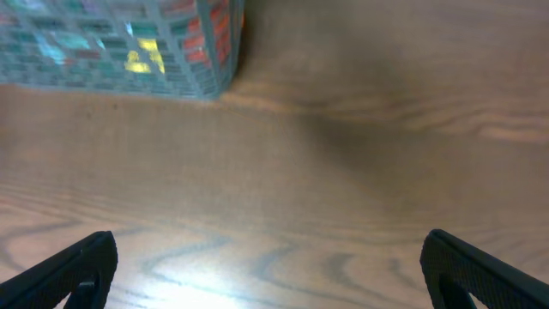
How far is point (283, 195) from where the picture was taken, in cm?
37.3 centimetres from the camera.
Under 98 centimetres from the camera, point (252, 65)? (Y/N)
Y
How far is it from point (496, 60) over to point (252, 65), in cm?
I'd say 37.7 centimetres.
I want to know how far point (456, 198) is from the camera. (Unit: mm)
The depth is 375 millimetres.
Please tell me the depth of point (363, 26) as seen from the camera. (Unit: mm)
It's roughly 439 millimetres from the lens.
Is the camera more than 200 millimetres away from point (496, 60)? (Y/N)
Y
